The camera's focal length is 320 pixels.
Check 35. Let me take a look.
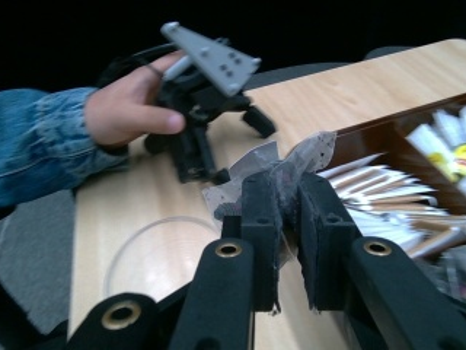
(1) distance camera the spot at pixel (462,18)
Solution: 1.239 metres or so.
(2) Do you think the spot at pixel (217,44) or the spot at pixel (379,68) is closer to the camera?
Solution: The closer one is the spot at pixel (217,44).
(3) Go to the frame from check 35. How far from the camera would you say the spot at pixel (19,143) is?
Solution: I'd estimate 0.301 metres.
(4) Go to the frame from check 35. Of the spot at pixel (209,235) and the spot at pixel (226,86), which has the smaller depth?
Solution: Pretty sure it's the spot at pixel (226,86).
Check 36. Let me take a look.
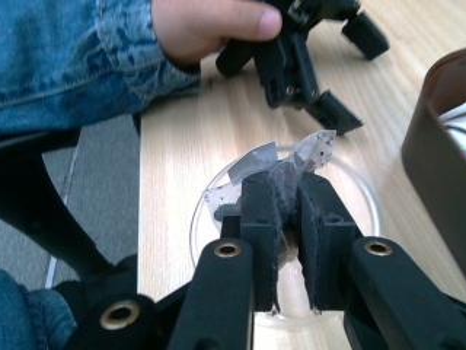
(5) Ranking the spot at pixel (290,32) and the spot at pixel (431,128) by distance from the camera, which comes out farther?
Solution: It's the spot at pixel (290,32).
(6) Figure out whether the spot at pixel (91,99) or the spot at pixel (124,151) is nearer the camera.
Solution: Looks like the spot at pixel (91,99).
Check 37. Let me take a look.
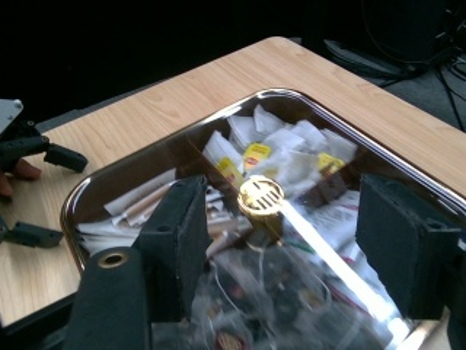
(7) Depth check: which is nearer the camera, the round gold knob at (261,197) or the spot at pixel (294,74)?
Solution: Going with the round gold knob at (261,197).
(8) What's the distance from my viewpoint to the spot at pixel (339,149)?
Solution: 0.299 metres, roughly.
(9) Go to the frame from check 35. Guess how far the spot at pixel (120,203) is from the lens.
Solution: Depth: 0.341 metres.
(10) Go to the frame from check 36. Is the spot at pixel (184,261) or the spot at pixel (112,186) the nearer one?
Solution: the spot at pixel (184,261)
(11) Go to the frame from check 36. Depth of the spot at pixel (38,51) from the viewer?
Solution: Maybe 0.251 metres.
